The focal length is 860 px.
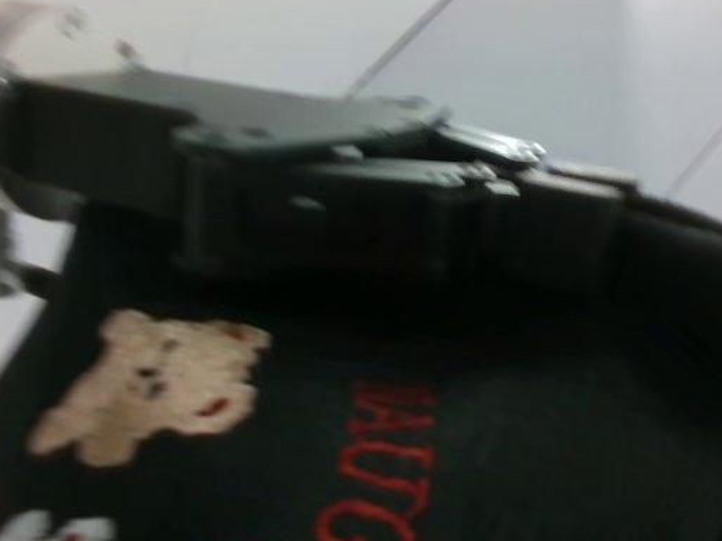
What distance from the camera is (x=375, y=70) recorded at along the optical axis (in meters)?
1.018

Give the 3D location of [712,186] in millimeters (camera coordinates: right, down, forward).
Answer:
(296, -70, 722)

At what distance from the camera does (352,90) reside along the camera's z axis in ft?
3.311

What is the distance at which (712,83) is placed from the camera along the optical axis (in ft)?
2.609

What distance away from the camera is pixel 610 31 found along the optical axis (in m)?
0.897

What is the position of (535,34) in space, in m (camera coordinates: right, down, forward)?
(0.191, -0.258, 0.946)

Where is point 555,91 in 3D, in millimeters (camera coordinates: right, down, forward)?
(198, -182, 875)

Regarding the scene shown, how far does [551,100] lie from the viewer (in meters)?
0.870

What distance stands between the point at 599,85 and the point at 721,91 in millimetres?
117

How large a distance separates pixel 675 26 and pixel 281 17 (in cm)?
40.3

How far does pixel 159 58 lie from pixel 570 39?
0.426m

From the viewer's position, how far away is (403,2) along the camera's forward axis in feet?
3.337

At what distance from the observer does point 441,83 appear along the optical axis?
3.148 ft

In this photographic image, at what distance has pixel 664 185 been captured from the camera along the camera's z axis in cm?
74.3

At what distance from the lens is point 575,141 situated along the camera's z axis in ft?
2.690

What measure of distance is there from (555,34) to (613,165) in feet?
0.721
